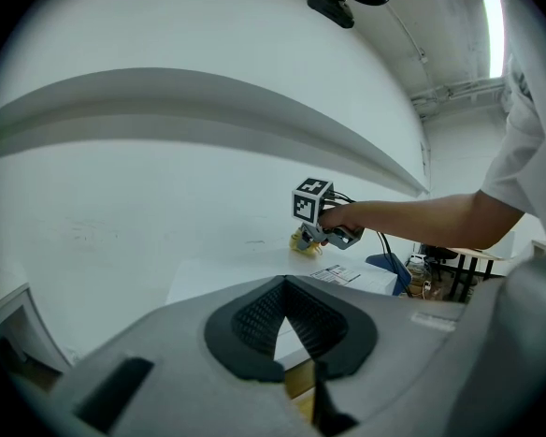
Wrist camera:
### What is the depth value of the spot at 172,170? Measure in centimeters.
39.2

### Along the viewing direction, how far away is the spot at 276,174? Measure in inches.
21.6

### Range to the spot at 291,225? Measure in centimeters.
61.3

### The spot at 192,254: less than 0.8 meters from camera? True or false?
true

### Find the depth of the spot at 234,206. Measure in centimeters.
49.6

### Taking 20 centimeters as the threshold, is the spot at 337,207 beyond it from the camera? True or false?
true

